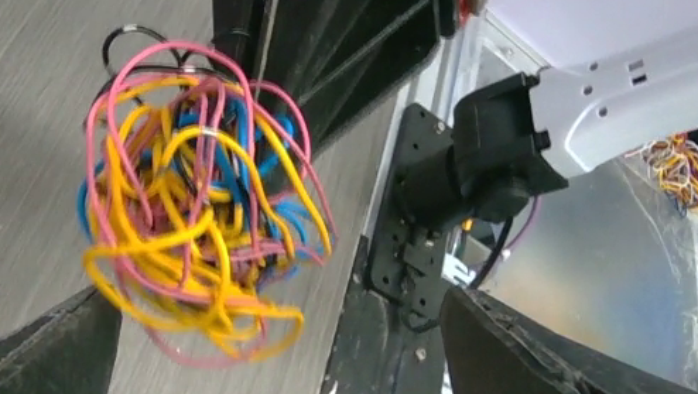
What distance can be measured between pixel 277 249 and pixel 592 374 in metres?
0.072

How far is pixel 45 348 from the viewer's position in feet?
0.323

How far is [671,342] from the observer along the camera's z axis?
0.734m

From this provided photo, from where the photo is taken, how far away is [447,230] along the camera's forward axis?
522 millimetres

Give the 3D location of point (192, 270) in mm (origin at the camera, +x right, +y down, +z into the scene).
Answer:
(-32, 15, 123)

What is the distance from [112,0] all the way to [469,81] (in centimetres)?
38.0

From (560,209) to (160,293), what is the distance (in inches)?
24.70

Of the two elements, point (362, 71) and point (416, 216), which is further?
point (416, 216)

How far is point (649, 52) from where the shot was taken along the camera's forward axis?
0.393 metres

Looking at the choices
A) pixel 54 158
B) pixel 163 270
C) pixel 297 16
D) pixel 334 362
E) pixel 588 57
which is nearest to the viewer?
pixel 163 270

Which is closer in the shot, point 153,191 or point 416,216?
point 153,191

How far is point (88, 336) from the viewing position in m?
0.121

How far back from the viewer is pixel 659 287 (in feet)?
2.501

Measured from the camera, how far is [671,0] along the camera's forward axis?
68.7 centimetres

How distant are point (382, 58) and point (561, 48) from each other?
635 mm

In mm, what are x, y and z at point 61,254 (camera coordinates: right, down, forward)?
(-171, 34, 349)

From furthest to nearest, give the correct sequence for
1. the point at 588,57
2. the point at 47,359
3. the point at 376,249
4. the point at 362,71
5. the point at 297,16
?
the point at 588,57 → the point at 376,249 → the point at 362,71 → the point at 297,16 → the point at 47,359

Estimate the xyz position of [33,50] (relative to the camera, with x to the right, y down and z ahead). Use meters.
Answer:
(-0.205, -0.095, 0.383)

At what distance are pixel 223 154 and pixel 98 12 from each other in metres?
0.351

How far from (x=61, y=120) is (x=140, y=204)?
11.40 inches

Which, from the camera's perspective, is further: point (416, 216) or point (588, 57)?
point (588, 57)

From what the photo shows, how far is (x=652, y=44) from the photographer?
0.398m

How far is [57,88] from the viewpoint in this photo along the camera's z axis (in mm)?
383
